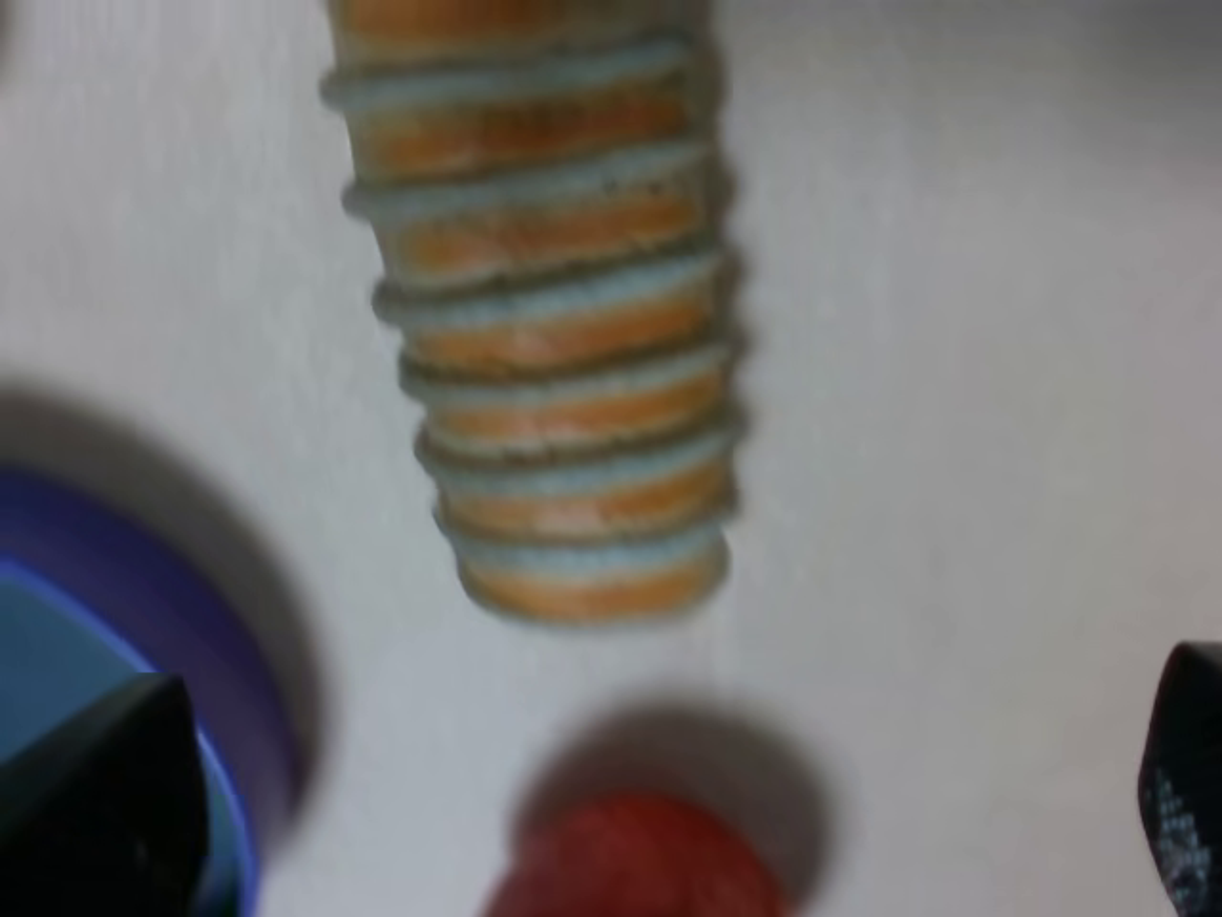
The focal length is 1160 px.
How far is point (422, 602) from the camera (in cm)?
26.7
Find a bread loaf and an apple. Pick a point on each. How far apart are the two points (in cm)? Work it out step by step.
Bread loaf: pixel (556, 323), depth ≈ 19.4 cm
Apple: pixel (640, 870), depth ≈ 24.2 cm
Gap across the image ≈ 10.9 cm
Depth gap = 24.2 - 19.4 = 4.8 cm
Distance = √(gap across the image² + depth gap²) = √(10.9² + 4.8²) = 11.9 cm
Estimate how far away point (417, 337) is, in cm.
20.3
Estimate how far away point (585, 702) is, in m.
0.274
